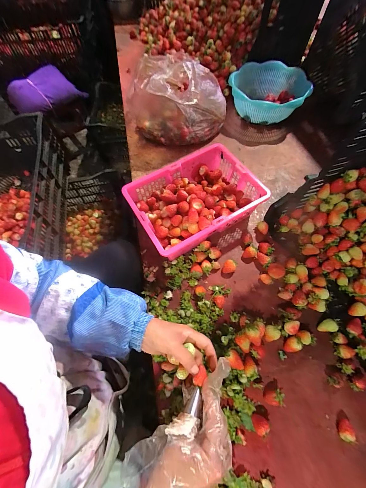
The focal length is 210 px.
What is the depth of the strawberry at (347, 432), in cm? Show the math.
Opposite edges: (341, 419), (353, 443)
Real size ≈ 4.4 cm
Size in pixels = √((353 - 341)² + (443 - 419)²) = 27 px
Distance from the camera = focal length × real size / size in pixels = 210 × 4.4 / 27 = 34.2 cm
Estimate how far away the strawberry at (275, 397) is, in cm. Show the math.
Opposite edges: (263, 397), (284, 397)
Real size ≈ 3.6 cm
Size in pixels = 284 - 263 = 21 px
Distance from the camera = focal length × real size / size in pixels = 210 × 3.6 / 21 = 36.0 cm
